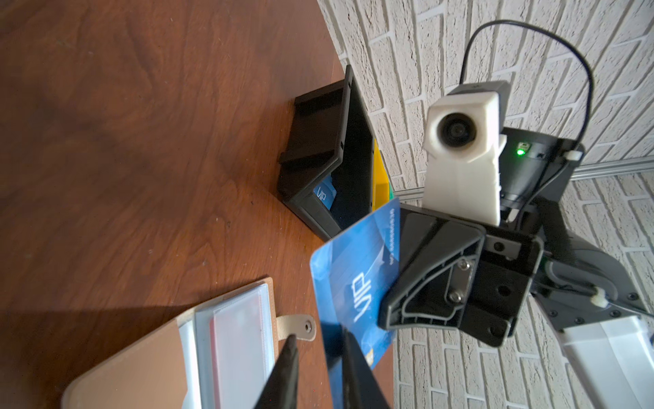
how much further does the gripper need to advance to be level with the black bin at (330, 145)
I need it in centimetres. A rough figure will do. Answer in JSON.
Answer:
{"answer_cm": 17}
Need to align with the black bin: what's my horizontal and vertical correction in centimetres? A rough figure will do. Answer in JSON. Use signs: + is left and up.
Answer:
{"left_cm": -1, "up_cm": 4}
